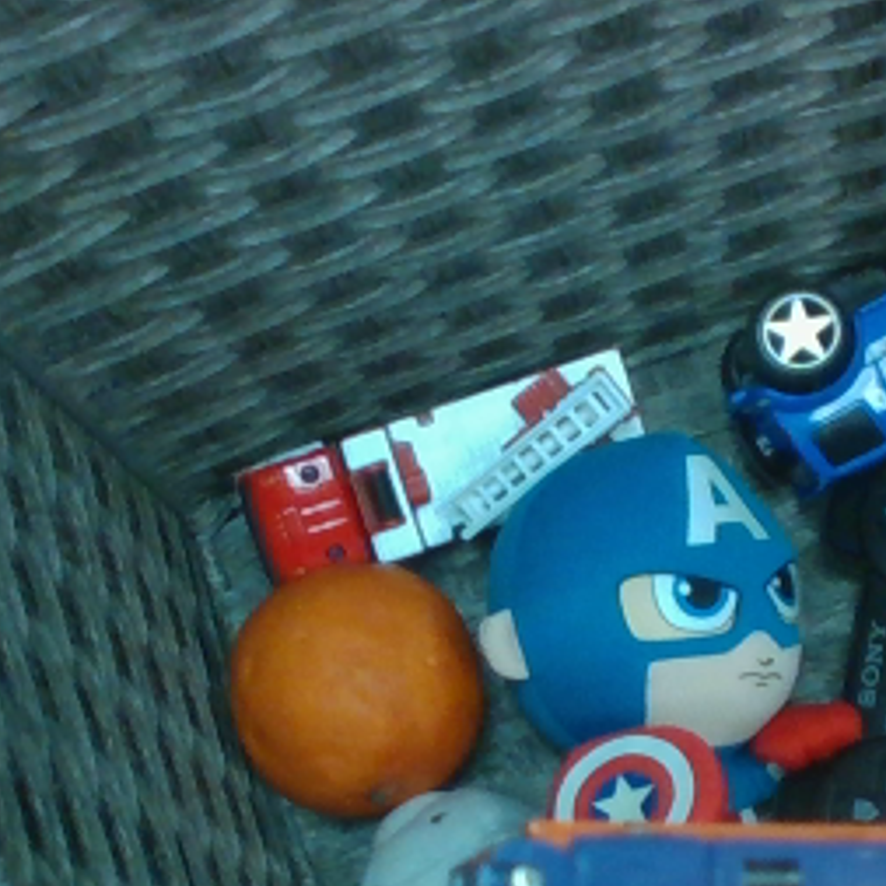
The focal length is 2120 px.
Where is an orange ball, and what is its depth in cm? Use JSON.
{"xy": [351, 663], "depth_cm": 35.4}
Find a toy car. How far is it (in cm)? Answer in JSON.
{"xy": [842, 372], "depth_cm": 35.2}
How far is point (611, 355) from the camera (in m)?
0.387
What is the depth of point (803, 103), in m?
0.317
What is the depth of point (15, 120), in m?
0.262
